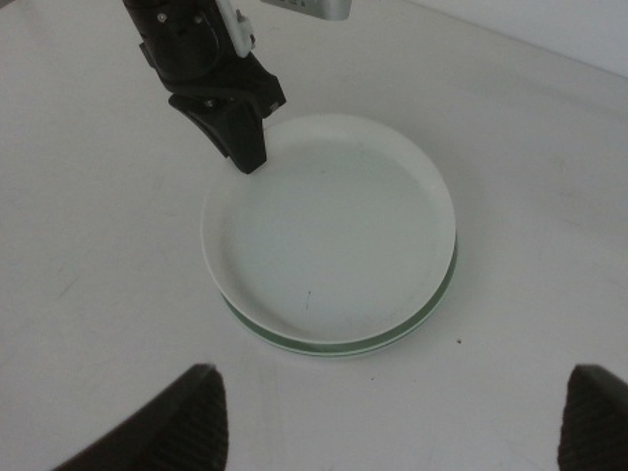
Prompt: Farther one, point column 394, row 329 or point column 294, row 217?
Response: point column 294, row 217

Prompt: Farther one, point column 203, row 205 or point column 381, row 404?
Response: point column 203, row 205

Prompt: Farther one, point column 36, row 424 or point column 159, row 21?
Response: point column 36, row 424

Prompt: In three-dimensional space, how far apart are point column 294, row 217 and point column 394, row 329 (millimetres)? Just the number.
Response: 130

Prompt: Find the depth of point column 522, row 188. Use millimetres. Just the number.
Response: 525

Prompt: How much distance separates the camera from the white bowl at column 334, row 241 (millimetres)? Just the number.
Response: 498

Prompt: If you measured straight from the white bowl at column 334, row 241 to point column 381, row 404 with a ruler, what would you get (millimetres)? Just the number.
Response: 136

